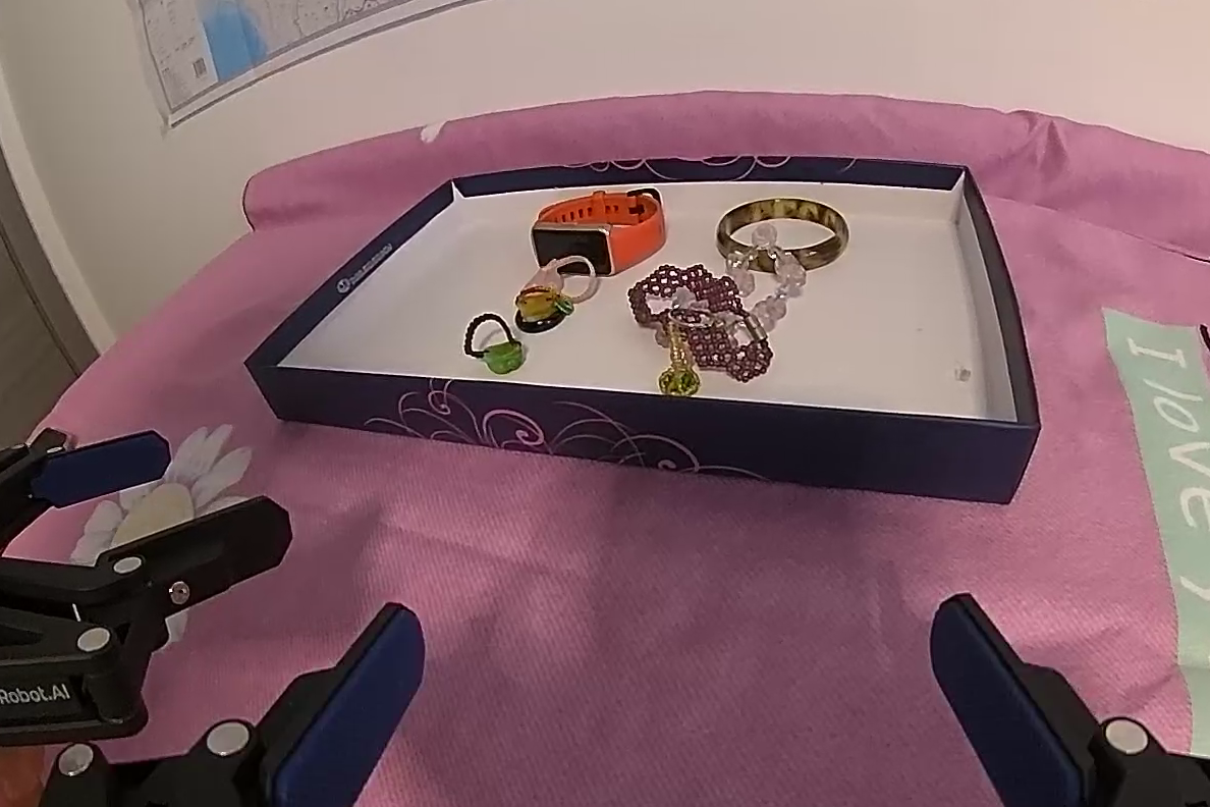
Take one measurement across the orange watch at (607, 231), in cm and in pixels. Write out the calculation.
True span ≈ 6.4 cm
Edge pixels: (534, 250), (664, 217)
Span in pixels = √((664 - 534)² + (250 - 217)²) = 134 px
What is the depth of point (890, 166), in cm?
27.5
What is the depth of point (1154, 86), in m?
0.250
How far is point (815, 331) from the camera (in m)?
0.232
